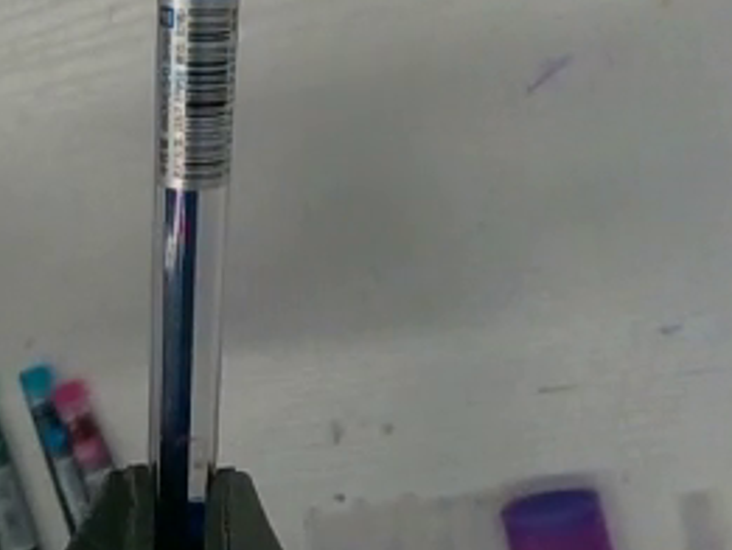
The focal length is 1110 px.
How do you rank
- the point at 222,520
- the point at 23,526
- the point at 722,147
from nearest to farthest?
the point at 222,520 → the point at 722,147 → the point at 23,526

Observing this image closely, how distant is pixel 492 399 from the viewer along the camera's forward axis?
312 mm

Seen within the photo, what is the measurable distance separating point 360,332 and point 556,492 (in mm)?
69

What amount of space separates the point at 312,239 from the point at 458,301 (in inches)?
1.71

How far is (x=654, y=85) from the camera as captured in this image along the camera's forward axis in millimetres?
282

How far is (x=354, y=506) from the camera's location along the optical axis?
329 mm

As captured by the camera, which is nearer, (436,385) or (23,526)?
(436,385)

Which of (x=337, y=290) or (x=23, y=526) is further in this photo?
(x=23, y=526)

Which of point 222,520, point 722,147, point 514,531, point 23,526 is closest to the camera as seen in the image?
point 222,520

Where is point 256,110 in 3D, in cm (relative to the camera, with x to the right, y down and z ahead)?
(-3.1, -4.6, 30.6)

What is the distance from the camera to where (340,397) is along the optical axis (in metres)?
0.321

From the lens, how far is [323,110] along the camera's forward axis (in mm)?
302

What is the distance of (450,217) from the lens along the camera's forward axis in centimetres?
30.1

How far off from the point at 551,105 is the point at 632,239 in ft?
0.131

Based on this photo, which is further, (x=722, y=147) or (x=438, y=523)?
(x=438, y=523)

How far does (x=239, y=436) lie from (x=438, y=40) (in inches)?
5.08

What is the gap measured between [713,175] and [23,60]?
19.2cm

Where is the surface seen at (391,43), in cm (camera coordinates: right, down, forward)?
(0.6, -6.1, 29.4)

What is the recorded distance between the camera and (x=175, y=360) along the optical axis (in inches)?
5.27

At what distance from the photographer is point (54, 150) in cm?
32.2

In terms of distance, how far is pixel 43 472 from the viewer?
0.352m

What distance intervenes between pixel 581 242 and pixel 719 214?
3.3cm

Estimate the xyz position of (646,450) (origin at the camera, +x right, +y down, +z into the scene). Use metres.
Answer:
(0.073, 0.046, 0.306)
